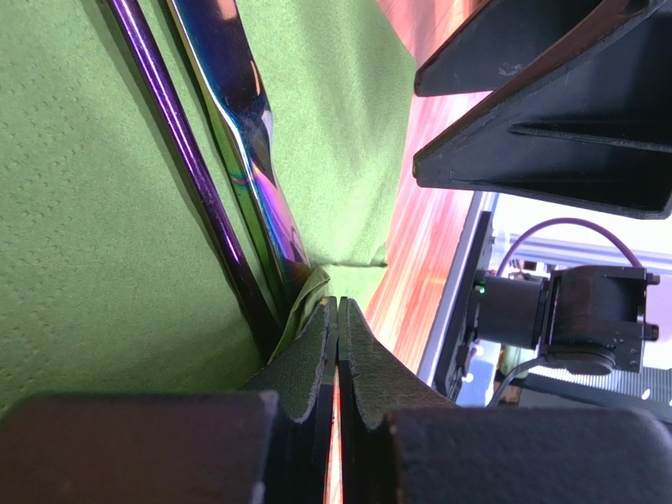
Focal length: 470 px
**As pictured, is the iridescent utensil at pixel (246, 149) to the right or the left of the gripper fingers?**
left

**Is the purple-handled utensil at pixel (187, 161) positioned right of where the gripper is? Return a boolean.**
false

